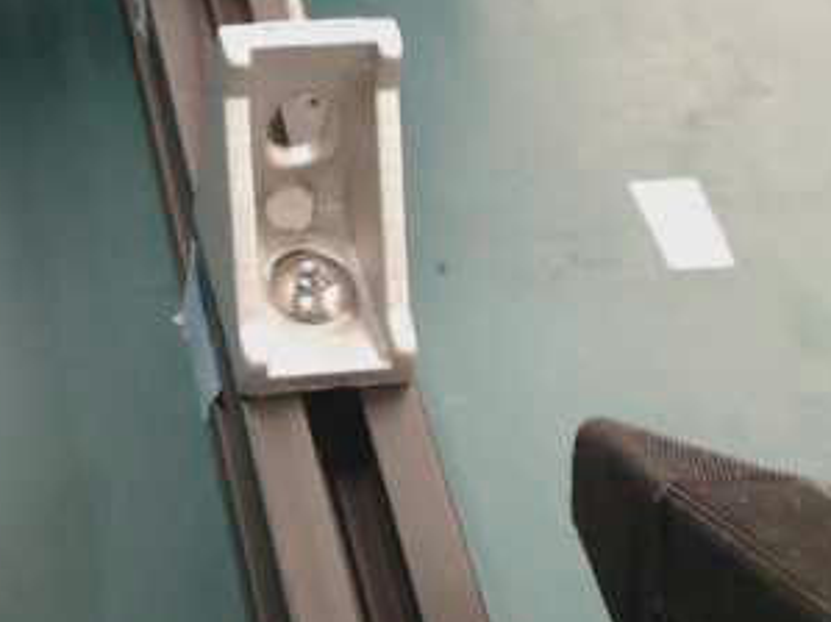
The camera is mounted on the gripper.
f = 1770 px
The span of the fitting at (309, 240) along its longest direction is 37 mm.
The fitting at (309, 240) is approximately 22 mm in width.
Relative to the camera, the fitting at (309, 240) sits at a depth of 194 mm.
